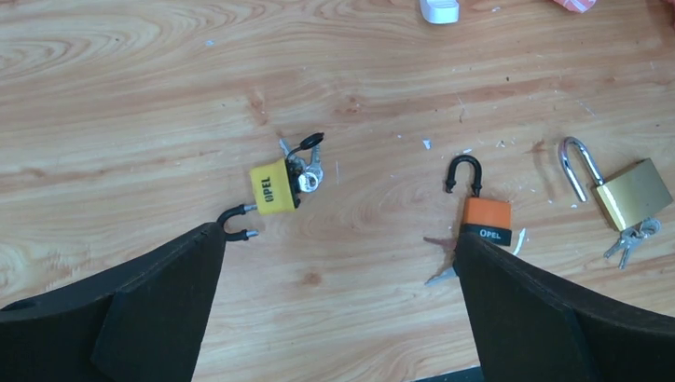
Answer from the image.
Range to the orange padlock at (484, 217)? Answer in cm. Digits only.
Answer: 38.0
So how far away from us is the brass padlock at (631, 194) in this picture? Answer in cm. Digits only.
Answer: 39.9
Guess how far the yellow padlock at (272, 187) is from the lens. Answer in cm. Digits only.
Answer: 35.9
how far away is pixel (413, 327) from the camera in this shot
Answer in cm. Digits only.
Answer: 39.1
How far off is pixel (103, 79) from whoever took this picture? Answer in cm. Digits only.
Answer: 37.8
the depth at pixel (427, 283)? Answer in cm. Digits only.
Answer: 39.3
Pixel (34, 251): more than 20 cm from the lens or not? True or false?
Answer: True.
